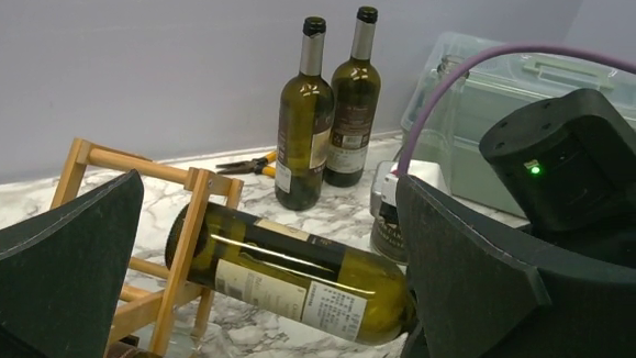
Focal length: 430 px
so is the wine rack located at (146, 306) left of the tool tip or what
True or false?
True
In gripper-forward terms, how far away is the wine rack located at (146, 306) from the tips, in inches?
~0.9 inches
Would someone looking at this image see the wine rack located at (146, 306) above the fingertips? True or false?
False
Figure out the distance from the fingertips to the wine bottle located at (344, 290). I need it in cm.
~23.0 centimeters
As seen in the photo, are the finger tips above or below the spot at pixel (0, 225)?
Above
